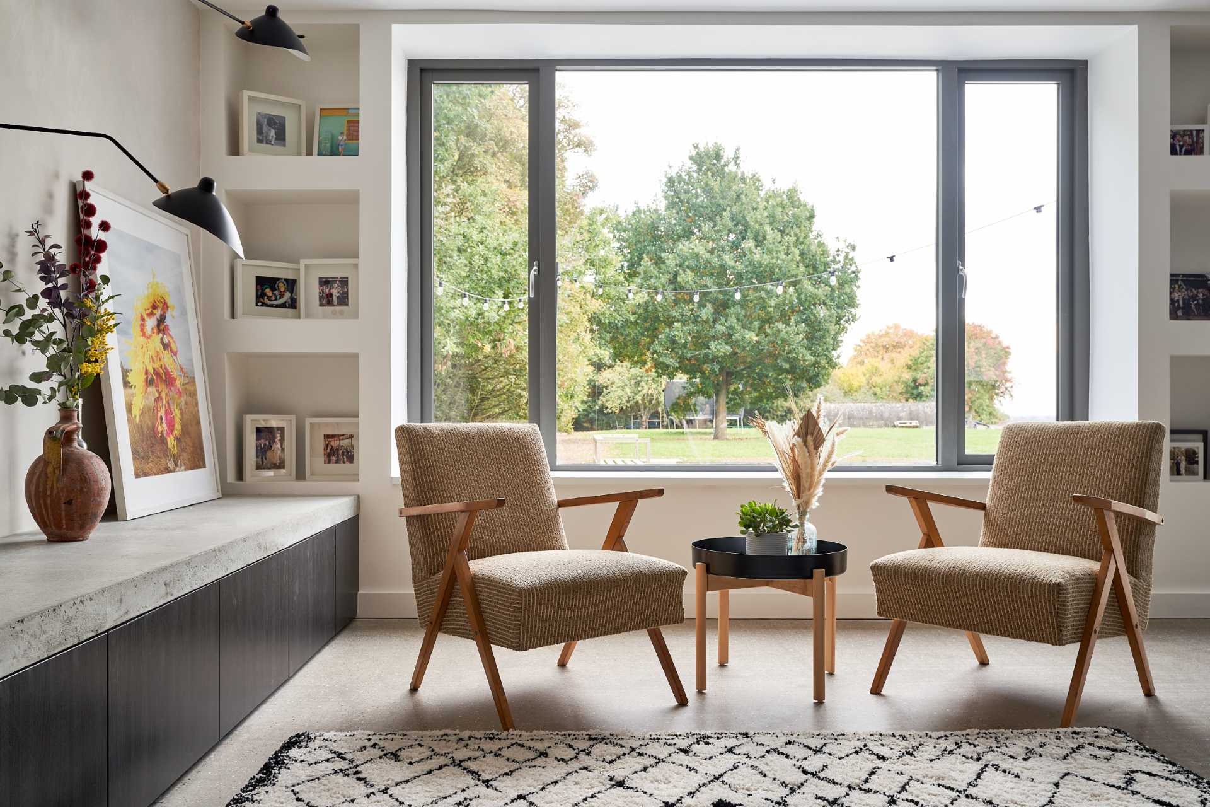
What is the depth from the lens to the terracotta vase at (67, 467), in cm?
233.4
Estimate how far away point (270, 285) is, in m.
3.89
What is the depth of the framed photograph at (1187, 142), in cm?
399.8
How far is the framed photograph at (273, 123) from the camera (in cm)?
390.2
